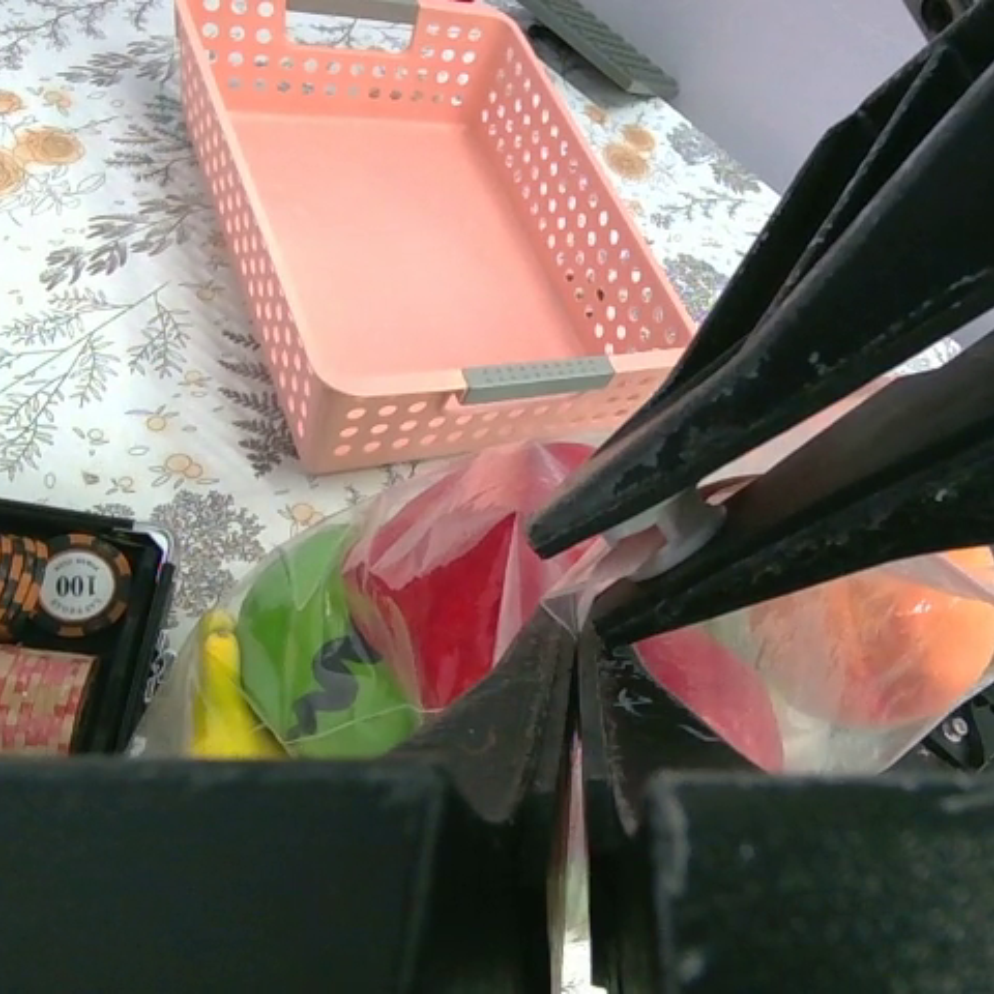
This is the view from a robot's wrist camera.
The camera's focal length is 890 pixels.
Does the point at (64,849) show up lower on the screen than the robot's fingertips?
Yes.
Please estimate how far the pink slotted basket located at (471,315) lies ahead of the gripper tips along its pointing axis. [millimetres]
The fingertips would draw level with the pink slotted basket after a forward move of 348 mm.
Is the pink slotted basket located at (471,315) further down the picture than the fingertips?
No.
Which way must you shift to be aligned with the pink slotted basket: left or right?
To center on the pink slotted basket, the arm must translate left.
